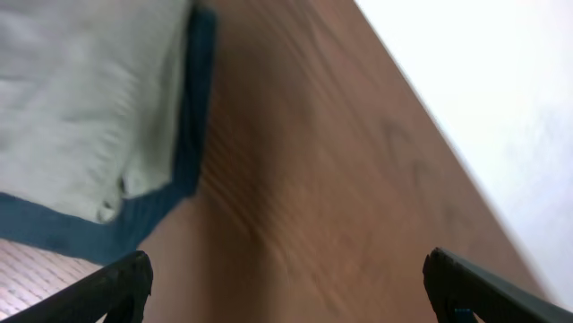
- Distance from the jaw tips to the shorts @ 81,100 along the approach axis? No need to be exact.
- 12 cm
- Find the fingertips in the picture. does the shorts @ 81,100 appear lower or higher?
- Higher
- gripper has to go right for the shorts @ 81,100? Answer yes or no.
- No
